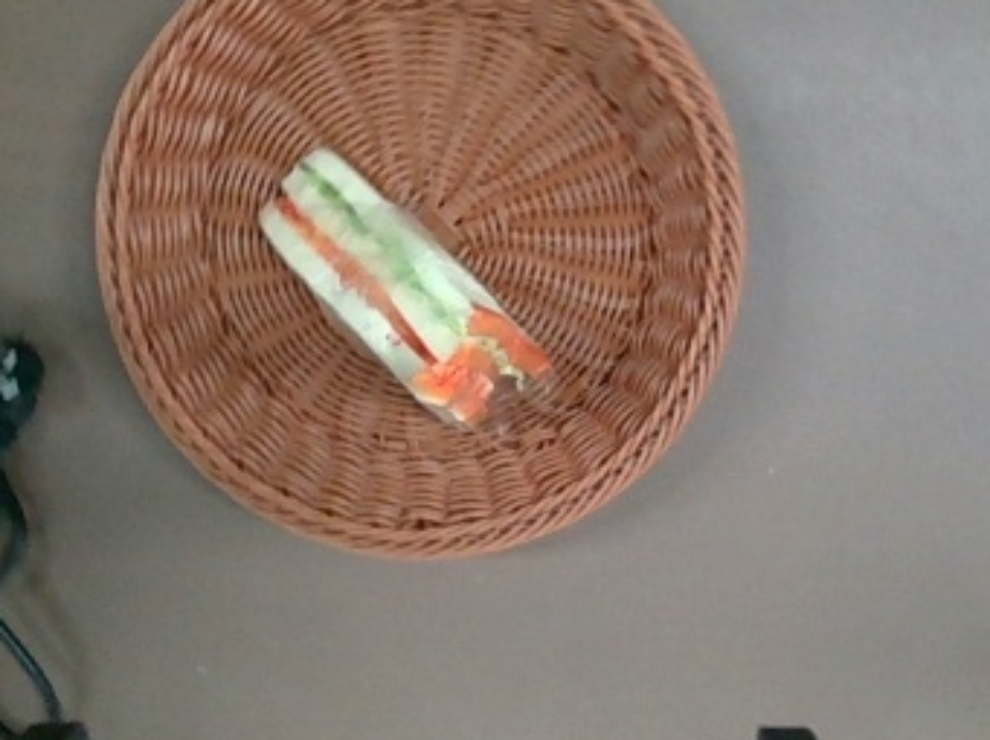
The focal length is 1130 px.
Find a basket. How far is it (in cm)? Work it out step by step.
Location: (596, 430)
Opposite edges: (97, 230), (744, 230)
Apparent span = 744 - 97 = 647 px
True span ≈ 29.2 cm
Distance from the camera = focal length × true span / apparent span = 1130 × 29.2 / 647 = 51.0 cm
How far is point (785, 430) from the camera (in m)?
0.571
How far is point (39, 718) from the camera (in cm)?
61.3
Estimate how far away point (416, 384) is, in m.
0.446
